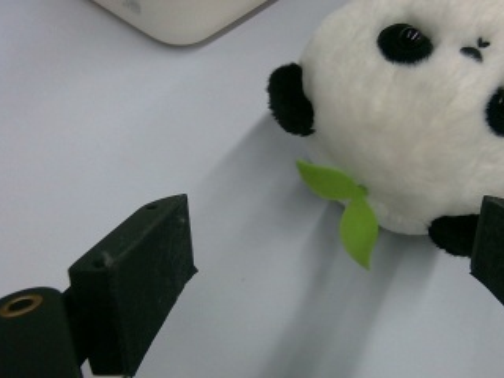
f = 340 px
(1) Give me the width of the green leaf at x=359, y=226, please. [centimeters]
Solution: About 1.7 cm.
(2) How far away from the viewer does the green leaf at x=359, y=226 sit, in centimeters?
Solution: About 16.1 cm.
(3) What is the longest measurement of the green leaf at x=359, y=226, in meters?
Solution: About 0.030 m.
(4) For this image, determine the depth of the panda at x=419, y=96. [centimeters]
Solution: About 13.7 cm.
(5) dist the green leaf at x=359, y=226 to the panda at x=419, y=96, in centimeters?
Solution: About 6.3 cm.
